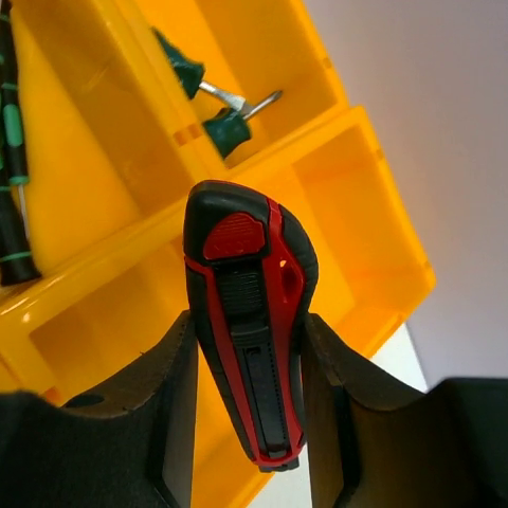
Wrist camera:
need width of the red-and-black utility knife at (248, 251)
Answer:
0.033 m
